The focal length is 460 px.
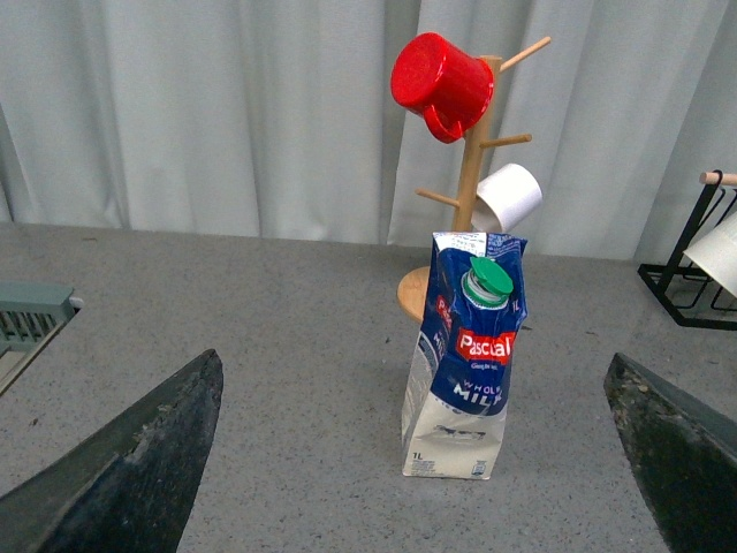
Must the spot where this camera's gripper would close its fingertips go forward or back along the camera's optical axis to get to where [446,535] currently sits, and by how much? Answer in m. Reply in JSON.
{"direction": "forward", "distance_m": 0.243}

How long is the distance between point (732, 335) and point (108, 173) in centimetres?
88.8

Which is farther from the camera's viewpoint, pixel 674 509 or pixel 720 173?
pixel 720 173

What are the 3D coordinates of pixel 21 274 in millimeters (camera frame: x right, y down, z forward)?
(-456, -12, 600)

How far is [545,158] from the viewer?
0.621 m

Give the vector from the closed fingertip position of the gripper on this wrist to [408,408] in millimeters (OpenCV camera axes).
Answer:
(25, 92, 305)

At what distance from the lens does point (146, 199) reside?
689mm

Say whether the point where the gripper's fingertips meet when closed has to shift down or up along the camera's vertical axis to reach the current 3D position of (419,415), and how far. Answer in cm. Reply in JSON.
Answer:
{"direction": "down", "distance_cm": 8.1}

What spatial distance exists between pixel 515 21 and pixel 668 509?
602 millimetres

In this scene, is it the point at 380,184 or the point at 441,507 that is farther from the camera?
the point at 380,184

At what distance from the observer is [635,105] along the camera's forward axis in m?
0.587

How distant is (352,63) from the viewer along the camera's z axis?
57.2 centimetres

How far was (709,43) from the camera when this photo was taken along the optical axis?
0.550 metres

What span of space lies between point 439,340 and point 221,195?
47.5 cm

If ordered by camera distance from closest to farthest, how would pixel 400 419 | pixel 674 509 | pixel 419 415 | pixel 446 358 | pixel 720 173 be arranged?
pixel 674 509
pixel 446 358
pixel 419 415
pixel 400 419
pixel 720 173

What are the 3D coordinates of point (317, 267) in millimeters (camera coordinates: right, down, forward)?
(-71, -22, 649)

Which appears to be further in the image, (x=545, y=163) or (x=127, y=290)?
(x=545, y=163)

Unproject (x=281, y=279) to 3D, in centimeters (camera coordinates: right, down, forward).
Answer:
(-11.6, -0.6, 62.2)

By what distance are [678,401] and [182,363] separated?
475mm

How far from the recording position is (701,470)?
0.244 feet

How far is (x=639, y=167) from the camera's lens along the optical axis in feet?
2.086

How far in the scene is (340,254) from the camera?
68.5cm

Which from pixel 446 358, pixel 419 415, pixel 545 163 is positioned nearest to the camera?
pixel 446 358

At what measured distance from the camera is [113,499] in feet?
0.208

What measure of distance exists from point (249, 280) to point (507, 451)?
0.382 m

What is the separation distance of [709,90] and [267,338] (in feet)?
2.114

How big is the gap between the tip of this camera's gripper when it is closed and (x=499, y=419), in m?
0.249
